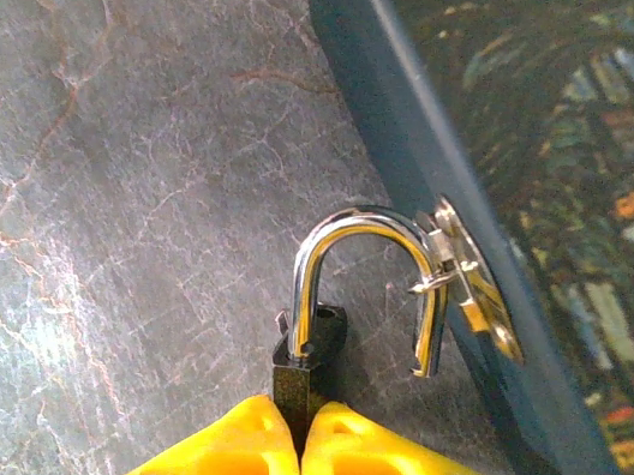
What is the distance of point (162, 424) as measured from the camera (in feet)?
0.413

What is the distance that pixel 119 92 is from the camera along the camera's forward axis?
0.457 ft

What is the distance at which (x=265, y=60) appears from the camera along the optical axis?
0.446 feet

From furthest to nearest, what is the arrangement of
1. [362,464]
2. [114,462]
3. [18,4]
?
[18,4] → [114,462] → [362,464]

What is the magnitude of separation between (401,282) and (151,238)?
0.233 feet

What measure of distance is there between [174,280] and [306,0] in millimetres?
88

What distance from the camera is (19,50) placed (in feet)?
0.473

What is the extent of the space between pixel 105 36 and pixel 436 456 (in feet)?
0.474

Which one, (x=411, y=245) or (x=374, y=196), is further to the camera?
(x=374, y=196)

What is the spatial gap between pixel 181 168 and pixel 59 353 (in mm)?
64

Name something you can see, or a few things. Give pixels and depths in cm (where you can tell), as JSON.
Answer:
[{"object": "small metal hasp", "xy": [477, 295]}, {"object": "silvery shackle", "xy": [362, 220], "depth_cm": 8.0}, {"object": "blue painted box", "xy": [540, 136]}, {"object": "padlock", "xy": [309, 372], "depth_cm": 8.3}]

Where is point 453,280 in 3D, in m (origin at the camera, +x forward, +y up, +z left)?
(0.075, -0.007, -0.022)

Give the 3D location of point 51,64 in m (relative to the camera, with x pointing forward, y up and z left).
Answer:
(0.143, 0.053, 0.082)

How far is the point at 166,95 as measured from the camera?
13.8 centimetres

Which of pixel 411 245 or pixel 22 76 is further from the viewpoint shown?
pixel 22 76

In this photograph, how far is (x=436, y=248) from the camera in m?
0.075

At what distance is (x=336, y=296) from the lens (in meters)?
0.125

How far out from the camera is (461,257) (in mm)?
67
